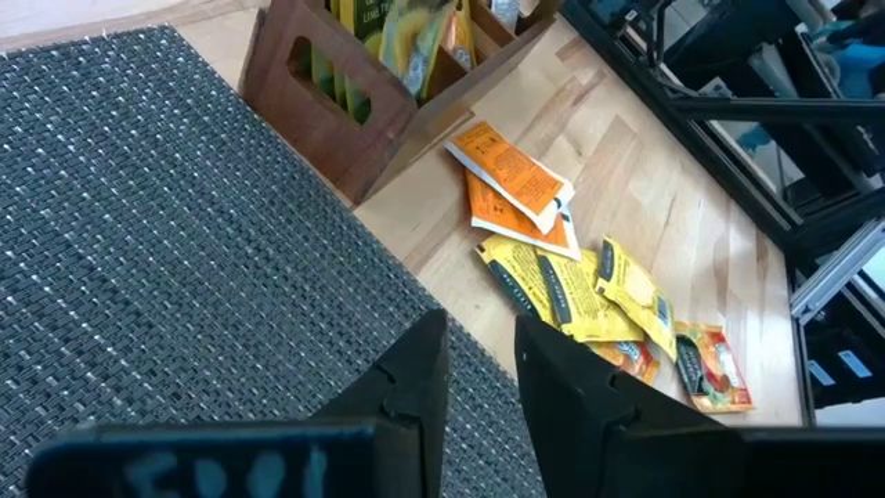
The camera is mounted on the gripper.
How should I move, left or right, to get my gripper in line with the yellow sachet located at 625,284?
right
The yellow sachet located at 625,284: how far in front of the fingers, along the direction the hand points, in cm?
17.1
